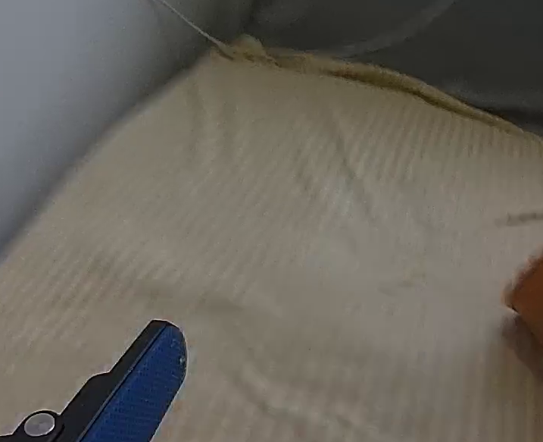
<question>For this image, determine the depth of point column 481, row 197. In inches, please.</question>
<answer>Roughly 12.3 inches from the viewpoint.</answer>
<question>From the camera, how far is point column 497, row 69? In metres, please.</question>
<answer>0.406 metres or so.</answer>
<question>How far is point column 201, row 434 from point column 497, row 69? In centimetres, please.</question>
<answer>My estimate is 41.3 centimetres.</answer>
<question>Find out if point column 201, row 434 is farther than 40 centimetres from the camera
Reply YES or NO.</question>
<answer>NO.</answer>
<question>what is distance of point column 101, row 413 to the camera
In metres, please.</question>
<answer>Its depth is about 0.079 metres.</answer>
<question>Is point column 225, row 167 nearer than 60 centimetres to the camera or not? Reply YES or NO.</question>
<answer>YES.</answer>
